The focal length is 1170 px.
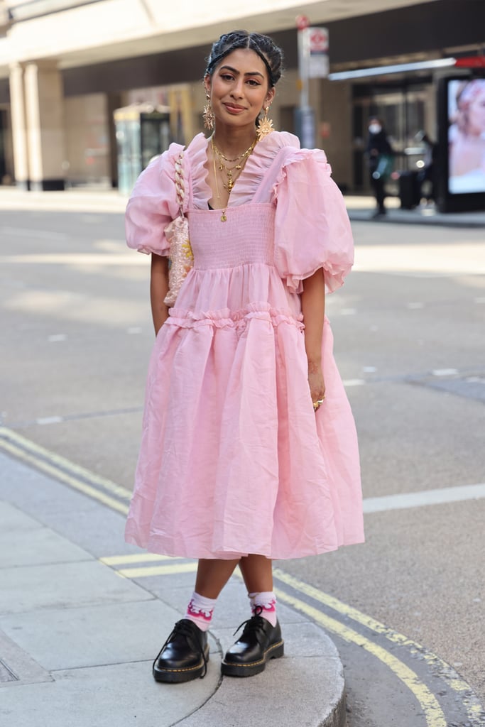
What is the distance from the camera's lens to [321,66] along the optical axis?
25.2 metres

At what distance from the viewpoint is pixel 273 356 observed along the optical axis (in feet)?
11.0

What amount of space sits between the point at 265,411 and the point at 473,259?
44.7 feet

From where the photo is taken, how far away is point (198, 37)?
118 feet

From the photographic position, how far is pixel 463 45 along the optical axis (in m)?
28.2

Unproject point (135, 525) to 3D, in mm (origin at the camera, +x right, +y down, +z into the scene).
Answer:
(-318, 483, 3492)

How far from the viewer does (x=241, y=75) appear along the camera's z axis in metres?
3.40

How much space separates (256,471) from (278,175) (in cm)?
86

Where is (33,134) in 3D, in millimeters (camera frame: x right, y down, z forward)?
(-7767, -8520, 43469)

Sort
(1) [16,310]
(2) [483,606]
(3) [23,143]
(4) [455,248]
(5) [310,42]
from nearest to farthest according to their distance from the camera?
(2) [483,606] → (1) [16,310] → (4) [455,248] → (5) [310,42] → (3) [23,143]

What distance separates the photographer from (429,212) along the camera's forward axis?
86.3 feet

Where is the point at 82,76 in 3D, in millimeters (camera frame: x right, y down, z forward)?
(-6370, -11401, 46375)

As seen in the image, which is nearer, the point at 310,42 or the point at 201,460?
the point at 201,460

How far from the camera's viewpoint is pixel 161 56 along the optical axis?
1596 inches

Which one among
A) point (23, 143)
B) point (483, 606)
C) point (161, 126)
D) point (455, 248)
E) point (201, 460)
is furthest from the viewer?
point (23, 143)

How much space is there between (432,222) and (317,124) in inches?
511

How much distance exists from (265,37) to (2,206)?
3367cm

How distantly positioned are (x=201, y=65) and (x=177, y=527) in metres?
36.1

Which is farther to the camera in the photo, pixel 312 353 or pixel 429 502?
pixel 429 502

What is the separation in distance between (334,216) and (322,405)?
22.0 inches

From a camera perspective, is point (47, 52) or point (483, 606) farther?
point (47, 52)

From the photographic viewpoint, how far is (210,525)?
3.37 meters

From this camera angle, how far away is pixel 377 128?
25.5 m
